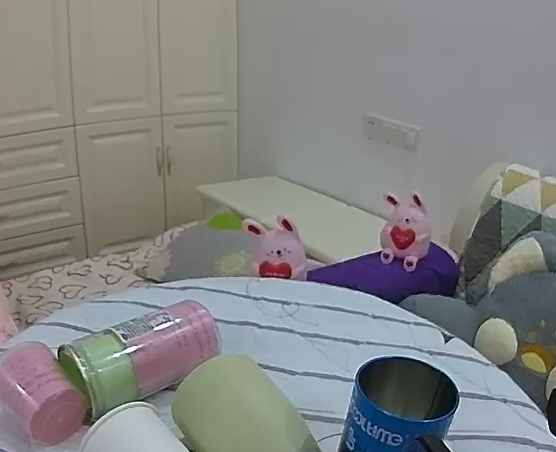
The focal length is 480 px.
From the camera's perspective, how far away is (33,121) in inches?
69.47

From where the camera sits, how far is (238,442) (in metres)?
0.29

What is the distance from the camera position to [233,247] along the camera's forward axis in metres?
1.40

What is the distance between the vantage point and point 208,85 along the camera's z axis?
86.37 inches

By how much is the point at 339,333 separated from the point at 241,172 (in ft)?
6.27

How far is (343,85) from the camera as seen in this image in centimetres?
170.6

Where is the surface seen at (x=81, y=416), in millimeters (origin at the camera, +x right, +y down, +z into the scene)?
(-155, 150, 340)

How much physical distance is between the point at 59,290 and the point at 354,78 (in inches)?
48.75

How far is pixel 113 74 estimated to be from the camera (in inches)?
75.34

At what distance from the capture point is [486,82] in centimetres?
123.3

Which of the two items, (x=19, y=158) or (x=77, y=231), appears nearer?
(x=19, y=158)

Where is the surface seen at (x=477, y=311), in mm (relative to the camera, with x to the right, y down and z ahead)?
(421, 162, 936)

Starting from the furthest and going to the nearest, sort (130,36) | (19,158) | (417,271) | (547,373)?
(130,36), (19,158), (417,271), (547,373)

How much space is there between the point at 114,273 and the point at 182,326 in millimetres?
1249

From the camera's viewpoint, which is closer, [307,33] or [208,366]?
[208,366]

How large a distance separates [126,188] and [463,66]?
1492 mm

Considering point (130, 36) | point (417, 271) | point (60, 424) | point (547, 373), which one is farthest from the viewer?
point (130, 36)

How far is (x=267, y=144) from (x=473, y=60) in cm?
110.7

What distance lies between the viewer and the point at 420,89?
4.705 feet

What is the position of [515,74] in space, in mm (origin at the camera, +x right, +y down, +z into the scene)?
(647, -420, 1150)

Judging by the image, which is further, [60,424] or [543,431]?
[543,431]

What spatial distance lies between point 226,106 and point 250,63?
0.25 m

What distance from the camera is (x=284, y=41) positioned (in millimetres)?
1928
